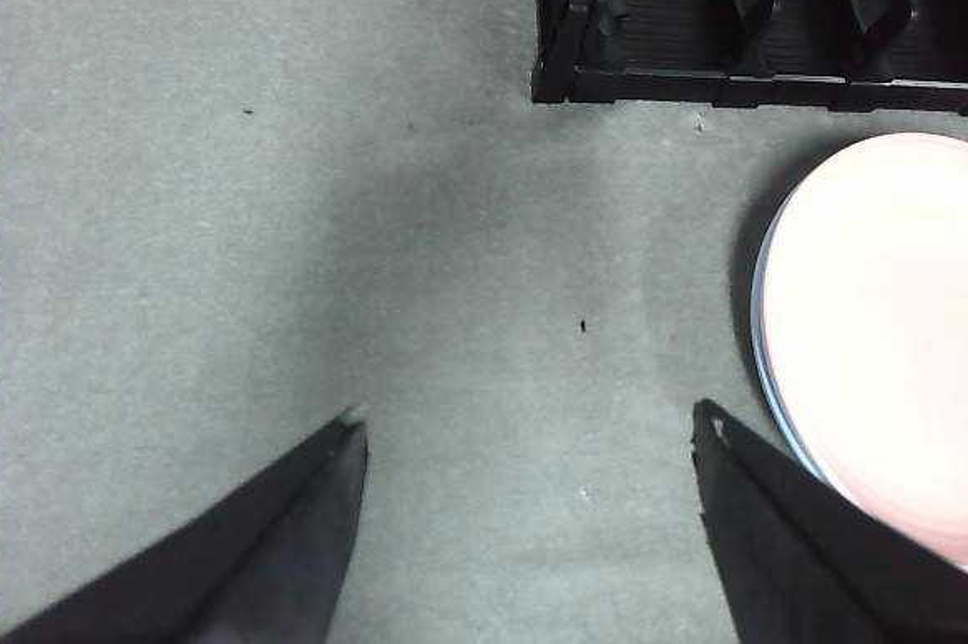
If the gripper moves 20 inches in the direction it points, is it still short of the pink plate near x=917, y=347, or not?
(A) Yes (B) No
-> (B) No
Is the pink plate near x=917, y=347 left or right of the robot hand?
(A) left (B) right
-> (B) right
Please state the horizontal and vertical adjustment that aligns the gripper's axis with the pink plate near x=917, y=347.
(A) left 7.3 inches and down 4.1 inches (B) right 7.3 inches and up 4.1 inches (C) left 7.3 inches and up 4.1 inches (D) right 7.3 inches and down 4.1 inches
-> (D) right 7.3 inches and down 4.1 inches
